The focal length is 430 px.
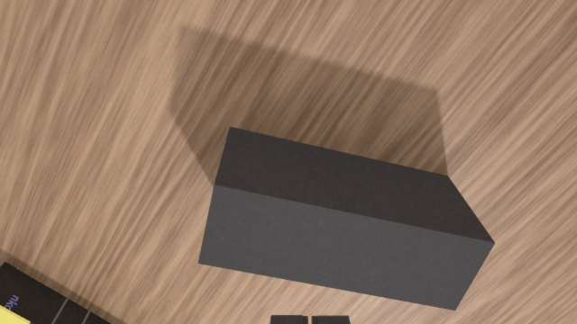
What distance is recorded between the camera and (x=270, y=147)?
7.59 inches

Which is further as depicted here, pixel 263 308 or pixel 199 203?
pixel 263 308

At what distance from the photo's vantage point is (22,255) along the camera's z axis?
0.23 meters

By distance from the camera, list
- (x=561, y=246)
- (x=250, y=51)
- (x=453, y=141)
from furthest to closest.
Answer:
(x=561, y=246) → (x=453, y=141) → (x=250, y=51)

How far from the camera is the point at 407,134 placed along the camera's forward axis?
205mm

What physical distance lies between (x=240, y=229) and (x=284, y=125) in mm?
60

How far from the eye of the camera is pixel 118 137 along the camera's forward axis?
0.20 meters

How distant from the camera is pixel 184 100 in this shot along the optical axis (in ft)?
0.64

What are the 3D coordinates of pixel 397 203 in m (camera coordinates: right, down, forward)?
(0.044, 0.017, 0.176)

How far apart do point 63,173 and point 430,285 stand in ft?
0.58

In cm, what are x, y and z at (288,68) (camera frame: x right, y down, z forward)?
(0.0, -4.1, 18.9)

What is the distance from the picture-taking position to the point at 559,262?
243 millimetres

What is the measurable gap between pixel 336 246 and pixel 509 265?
5.21 inches

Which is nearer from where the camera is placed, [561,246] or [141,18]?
[141,18]

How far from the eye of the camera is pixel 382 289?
17.8cm

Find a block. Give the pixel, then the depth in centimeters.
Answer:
[341,222], 16.3 centimeters

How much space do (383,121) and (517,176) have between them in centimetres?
7.7

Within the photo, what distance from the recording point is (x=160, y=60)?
187 millimetres
